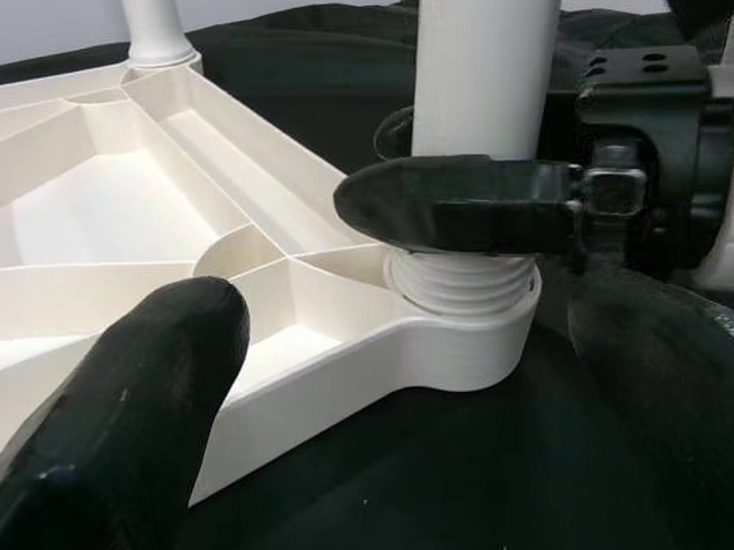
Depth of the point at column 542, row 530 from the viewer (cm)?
14.4 cm

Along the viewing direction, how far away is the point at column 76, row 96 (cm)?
34.2 cm

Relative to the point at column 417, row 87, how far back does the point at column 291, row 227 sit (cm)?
10.8 cm

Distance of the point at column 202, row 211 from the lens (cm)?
25.9 cm

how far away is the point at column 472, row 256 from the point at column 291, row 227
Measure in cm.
13.0 cm

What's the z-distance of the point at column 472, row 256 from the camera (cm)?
13.7 cm

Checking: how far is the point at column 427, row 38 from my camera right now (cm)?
13.2 cm

